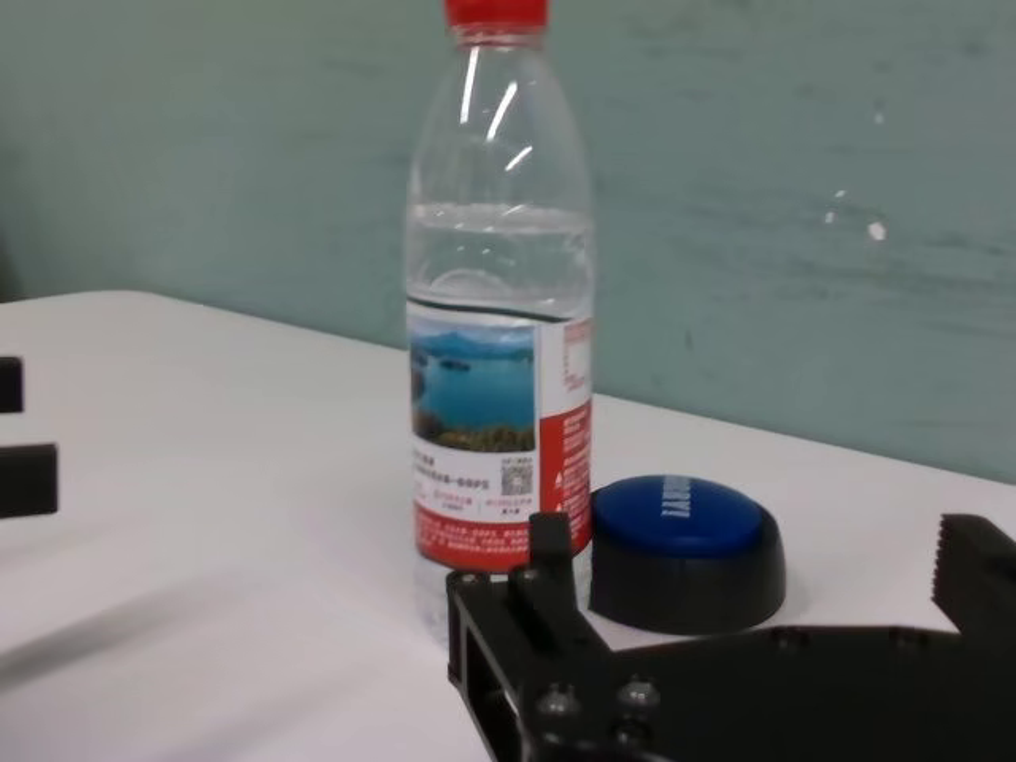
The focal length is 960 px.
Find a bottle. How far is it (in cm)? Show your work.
Position in the image: (499, 210)
Edge pixels: (408, 321), (591, 316)
Size in pixels = √((591 − 408)² + (321 − 316)²) = 183 px
Actual size ≈ 5.8 cm
Distance from the camera = focal length × actual size ÷ size in pixels = 960 × 5.8 ÷ 183 = 30.4 cm
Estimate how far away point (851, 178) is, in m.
0.515
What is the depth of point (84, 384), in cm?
64.1
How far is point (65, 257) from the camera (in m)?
1.020
